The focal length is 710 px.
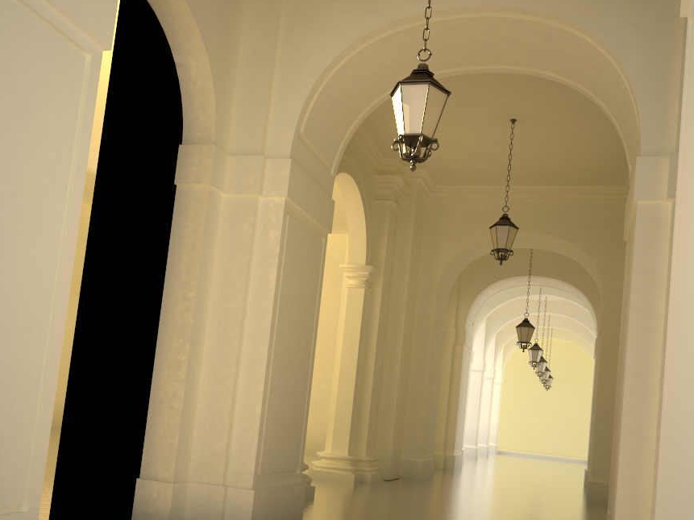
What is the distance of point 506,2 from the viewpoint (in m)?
7.59

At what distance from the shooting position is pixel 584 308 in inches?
952

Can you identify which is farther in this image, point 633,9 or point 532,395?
point 532,395

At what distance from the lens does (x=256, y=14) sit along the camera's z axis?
27.5 feet

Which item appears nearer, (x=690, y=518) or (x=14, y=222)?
(x=690, y=518)

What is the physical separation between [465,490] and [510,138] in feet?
22.4

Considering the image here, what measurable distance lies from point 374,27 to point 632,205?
3336 millimetres

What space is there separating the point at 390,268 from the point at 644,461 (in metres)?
9.15

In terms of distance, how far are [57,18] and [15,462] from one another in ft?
8.85

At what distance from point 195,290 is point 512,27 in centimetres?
440

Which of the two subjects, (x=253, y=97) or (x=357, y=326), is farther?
(x=357, y=326)

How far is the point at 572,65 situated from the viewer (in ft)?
26.6

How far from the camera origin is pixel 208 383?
7518 millimetres

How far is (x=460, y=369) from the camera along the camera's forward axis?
19703mm

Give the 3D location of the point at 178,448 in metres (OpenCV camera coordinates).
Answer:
(-1.74, 1.94, 7.15)

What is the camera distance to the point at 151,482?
7.07 metres

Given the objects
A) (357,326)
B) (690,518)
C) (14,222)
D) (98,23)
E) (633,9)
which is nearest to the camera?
(690,518)

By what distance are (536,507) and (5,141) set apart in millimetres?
10525

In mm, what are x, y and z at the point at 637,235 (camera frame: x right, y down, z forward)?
(2723, -232, 6622)

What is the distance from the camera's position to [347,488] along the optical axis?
39.5 ft

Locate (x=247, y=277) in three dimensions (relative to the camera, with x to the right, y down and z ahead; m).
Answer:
(-1.07, 0.20, 7.70)

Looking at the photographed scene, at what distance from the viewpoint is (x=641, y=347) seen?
637 centimetres

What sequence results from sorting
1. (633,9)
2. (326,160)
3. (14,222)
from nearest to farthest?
1. (14,222)
2. (633,9)
3. (326,160)
